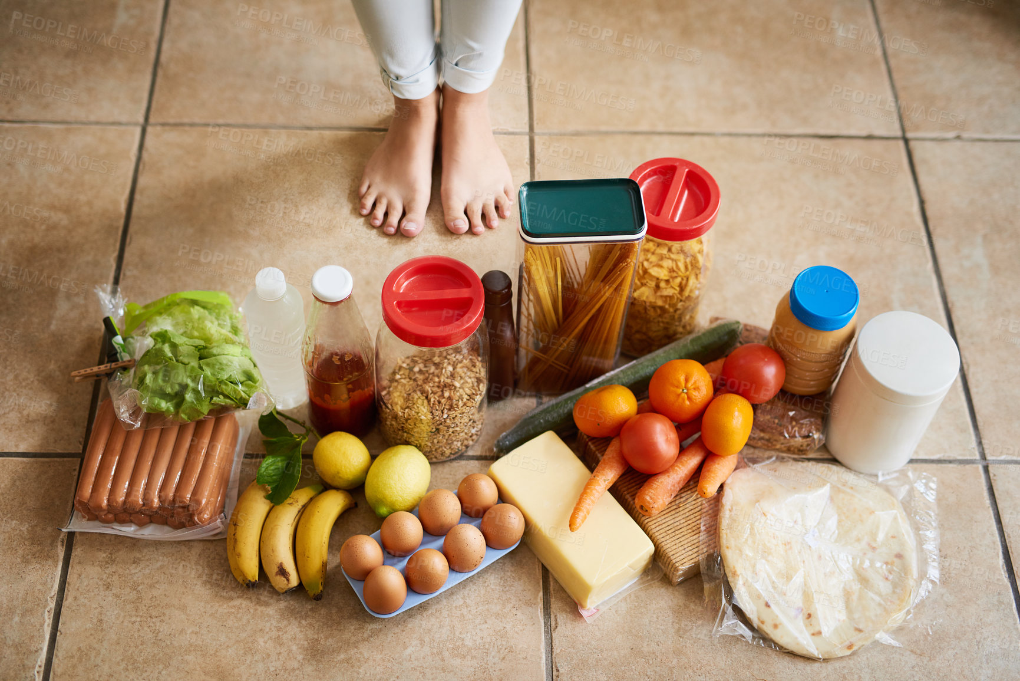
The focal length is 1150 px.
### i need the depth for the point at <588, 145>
150.8 cm

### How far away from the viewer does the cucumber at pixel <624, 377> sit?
122.8 cm

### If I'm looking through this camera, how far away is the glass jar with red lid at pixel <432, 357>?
115.3 cm

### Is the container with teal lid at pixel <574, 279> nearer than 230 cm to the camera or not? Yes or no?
Yes

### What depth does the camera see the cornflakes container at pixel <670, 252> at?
119.5 cm

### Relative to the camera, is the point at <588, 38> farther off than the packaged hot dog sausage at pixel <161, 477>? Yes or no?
Yes

